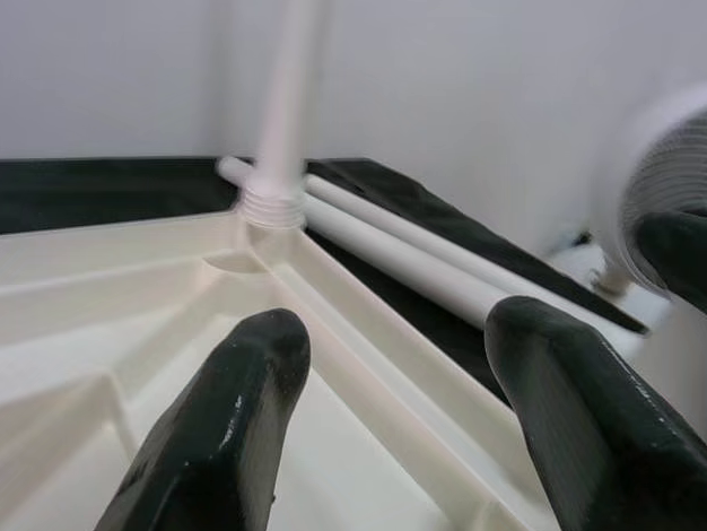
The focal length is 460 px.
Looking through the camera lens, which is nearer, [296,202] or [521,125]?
[296,202]

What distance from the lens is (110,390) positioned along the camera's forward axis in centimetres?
22.8

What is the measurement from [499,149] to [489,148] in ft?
0.080

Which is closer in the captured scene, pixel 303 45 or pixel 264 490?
pixel 264 490

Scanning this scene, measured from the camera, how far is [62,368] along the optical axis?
0.229 meters

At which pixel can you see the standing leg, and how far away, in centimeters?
(289,97), 31.7 centimeters

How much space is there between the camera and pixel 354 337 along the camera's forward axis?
0.301 meters

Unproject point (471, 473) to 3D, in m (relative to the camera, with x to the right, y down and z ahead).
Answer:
(0.060, 0.106, 0.234)

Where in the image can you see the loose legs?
(411, 261)

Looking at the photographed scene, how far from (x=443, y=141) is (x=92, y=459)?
0.719m

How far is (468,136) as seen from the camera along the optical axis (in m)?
0.810

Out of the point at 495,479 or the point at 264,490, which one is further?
the point at 495,479

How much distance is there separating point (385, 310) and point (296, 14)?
19.8 centimetres

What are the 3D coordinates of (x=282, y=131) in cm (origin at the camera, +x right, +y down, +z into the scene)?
(-4.9, -9.4, 32.7)

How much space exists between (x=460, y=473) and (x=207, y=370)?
0.656 ft

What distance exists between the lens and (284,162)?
13.25 inches

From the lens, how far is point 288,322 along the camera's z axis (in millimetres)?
95

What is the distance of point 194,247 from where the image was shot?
321 millimetres

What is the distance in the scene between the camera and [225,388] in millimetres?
67
